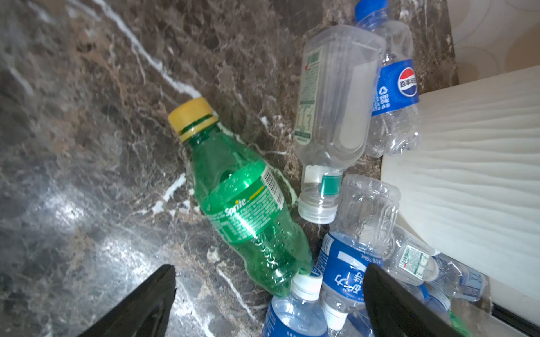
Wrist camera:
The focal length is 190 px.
If the blue-labelled bottle at pixel (392, 135) is towed to the left on screen, is it being pulled toward the yellow cap at pixel (195, 108)?
[A] no [B] yes
B
If we want the blue-labelled bottle at pixel (392, 135) and the green bottle at pixel (239, 195) less likely to touch, which way should the green bottle at pixel (239, 195) be nudged sideways in the picture, left or right?
[A] left [B] right
A
In a top-to-bottom list of what's in the photo, would the blue-labelled bottle at pixel (392, 135) be placed ahead of the green bottle at pixel (239, 195)?
[A] yes [B] no
A
If you set aside whichever of the yellow cap at pixel (195, 108) and the blue-labelled bottle at pixel (392, 135) is farther from the camera, is the yellow cap at pixel (195, 108) what remains?
[A] no [B] yes
B
